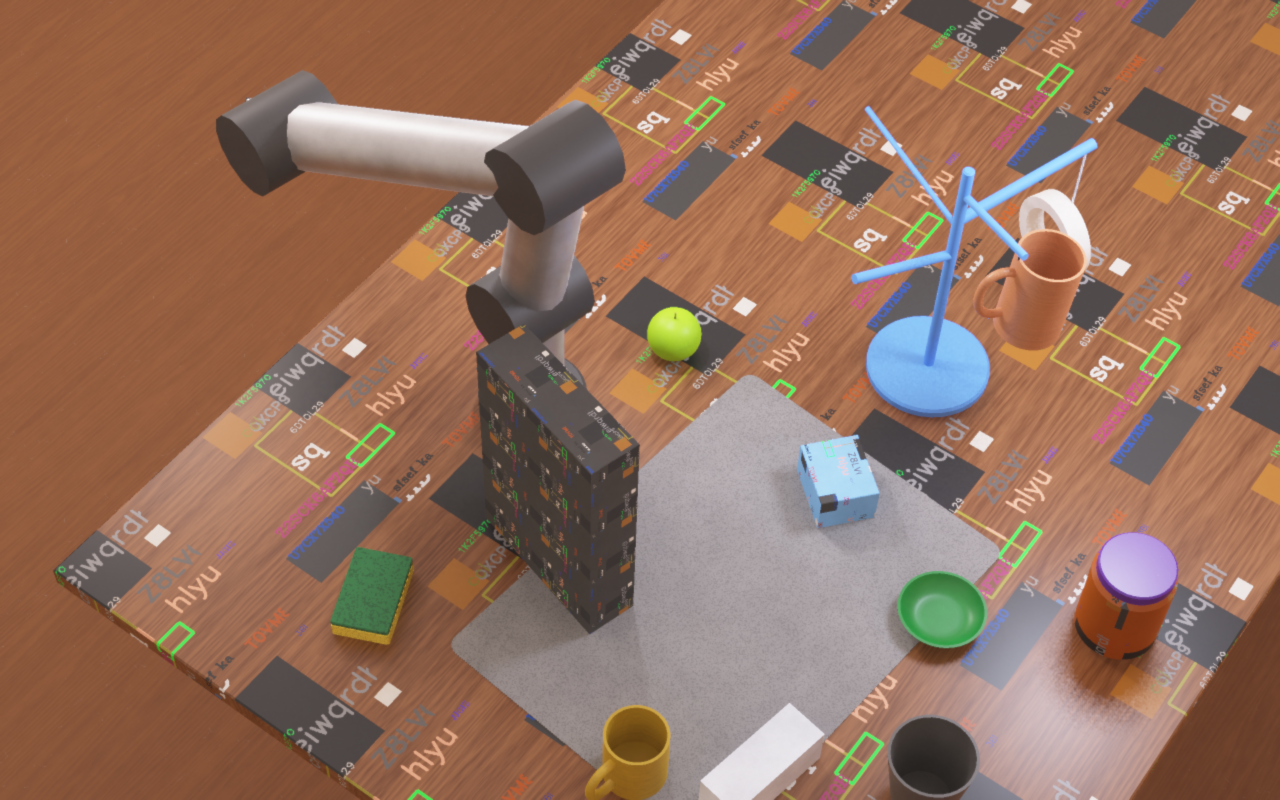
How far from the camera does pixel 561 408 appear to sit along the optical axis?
2114mm

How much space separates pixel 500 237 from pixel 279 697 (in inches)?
26.47

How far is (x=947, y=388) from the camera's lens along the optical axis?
2.50m

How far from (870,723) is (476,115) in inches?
66.96

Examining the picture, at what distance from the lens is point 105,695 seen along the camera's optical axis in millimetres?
2971

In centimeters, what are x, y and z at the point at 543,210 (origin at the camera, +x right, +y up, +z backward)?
(-9.2, 18.1, -206.5)

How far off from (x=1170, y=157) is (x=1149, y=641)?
744 millimetres

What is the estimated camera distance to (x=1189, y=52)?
2.87 metres

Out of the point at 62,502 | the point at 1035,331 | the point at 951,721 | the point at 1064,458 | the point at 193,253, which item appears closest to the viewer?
the point at 951,721

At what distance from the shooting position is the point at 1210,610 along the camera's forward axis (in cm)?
234.5

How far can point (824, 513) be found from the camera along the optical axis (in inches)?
93.41

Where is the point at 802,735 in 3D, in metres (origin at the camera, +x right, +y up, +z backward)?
(0.164, -0.339, -2.182)

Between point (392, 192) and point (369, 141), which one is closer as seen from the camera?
point (369, 141)

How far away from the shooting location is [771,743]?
2176mm

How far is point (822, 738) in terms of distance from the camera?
218.8 cm

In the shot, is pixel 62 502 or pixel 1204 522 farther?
pixel 62 502

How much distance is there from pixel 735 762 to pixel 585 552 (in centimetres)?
25.8
